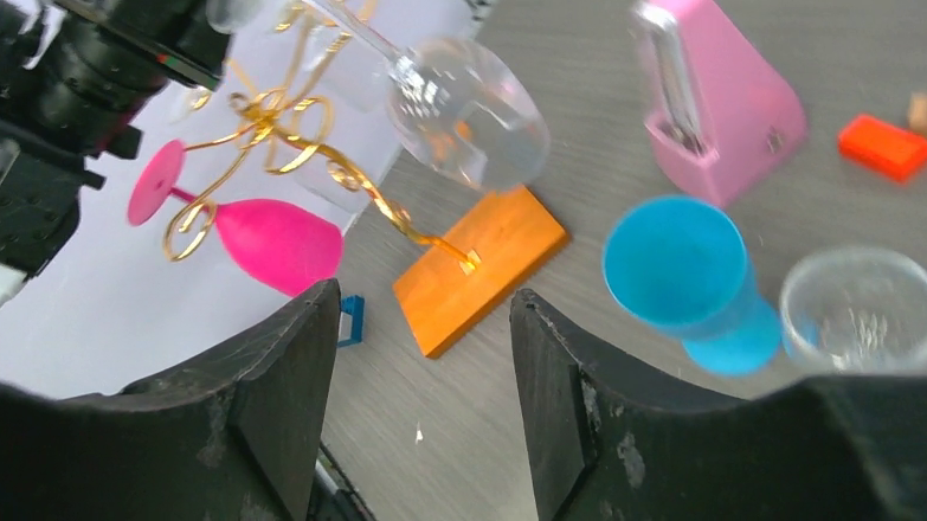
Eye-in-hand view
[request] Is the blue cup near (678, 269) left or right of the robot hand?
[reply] Right.
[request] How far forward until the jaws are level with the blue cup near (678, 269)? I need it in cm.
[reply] Around 14.2 centimetres.
